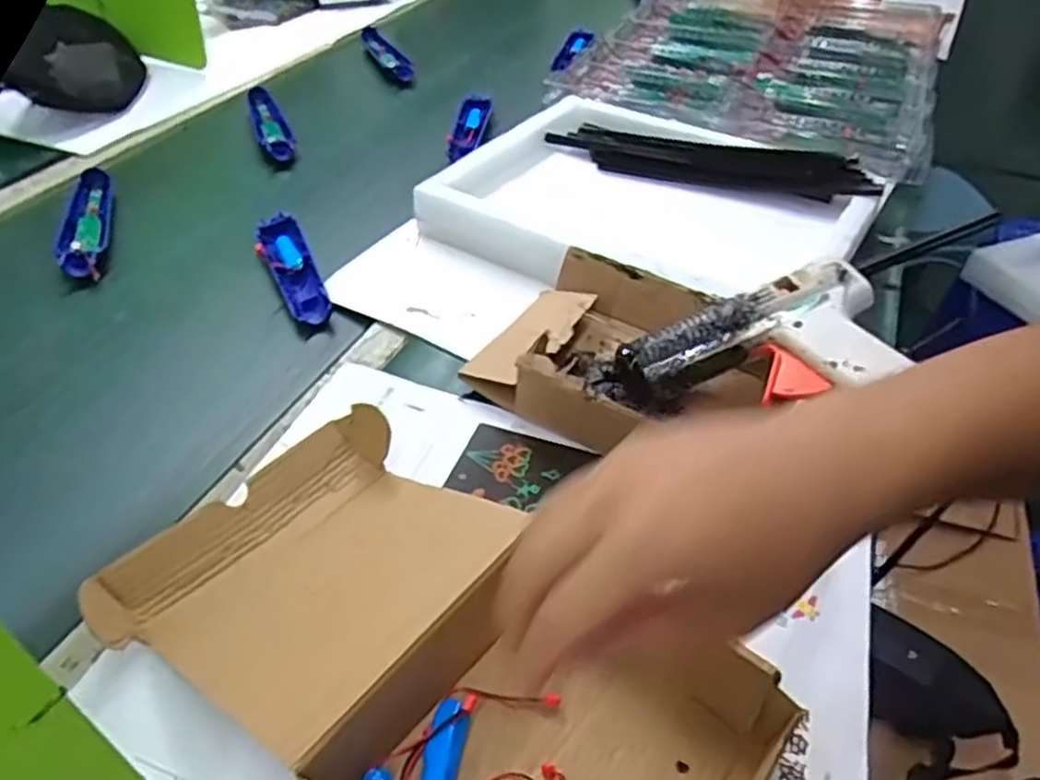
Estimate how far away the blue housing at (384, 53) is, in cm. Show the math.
Opposite edges: (361, 33), (413, 82)
Real size ≈ 9.9 cm
Apparent size = √((413 − 361)² + (82 − 33)²) = 71 px
Focal length ≈ 740 px
Depth = focal length × real size / apparent size = 740 × 9.9 / 71 = 103.2 cm
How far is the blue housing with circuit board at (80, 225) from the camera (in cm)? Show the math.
Opposite edges: (99, 168), (73, 279)
Real size ≈ 10.4 cm
Apparent size = √((99 − 73)² + (279 − 168)²) = 114 px
Depth = focal length × real size / apparent size = 740 × 10.4 / 114 = 67.5 cm
